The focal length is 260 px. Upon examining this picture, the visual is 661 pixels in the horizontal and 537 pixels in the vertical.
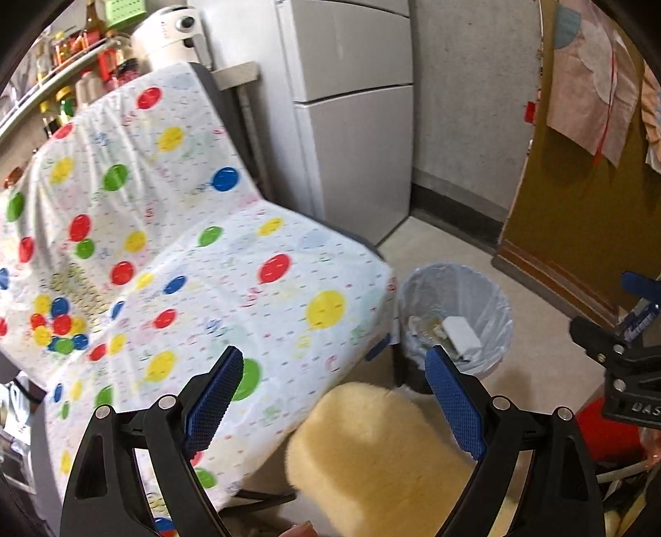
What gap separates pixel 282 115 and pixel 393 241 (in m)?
0.66

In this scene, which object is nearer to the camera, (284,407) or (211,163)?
(284,407)

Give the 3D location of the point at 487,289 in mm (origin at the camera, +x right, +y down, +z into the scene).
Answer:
(366, 45, 515)

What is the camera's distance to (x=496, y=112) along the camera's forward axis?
0.61 meters

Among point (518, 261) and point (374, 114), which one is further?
point (518, 261)

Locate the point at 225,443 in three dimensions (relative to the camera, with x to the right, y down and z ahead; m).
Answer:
(-0.104, 0.170, 0.191)

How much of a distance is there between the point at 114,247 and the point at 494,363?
0.73m

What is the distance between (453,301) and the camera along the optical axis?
0.61 meters

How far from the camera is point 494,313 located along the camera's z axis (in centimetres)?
49.1

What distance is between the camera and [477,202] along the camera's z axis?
899 millimetres

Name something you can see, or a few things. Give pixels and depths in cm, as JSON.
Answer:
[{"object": "balloon-print cloth", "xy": [185, 269], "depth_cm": 38.3}]

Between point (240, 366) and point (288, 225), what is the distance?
1.029ft

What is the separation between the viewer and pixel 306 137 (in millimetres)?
529

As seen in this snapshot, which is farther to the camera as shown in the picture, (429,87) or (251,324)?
(429,87)

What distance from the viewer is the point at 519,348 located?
635mm

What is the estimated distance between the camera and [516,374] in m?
0.58

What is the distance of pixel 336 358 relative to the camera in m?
0.25

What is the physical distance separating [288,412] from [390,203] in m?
0.84
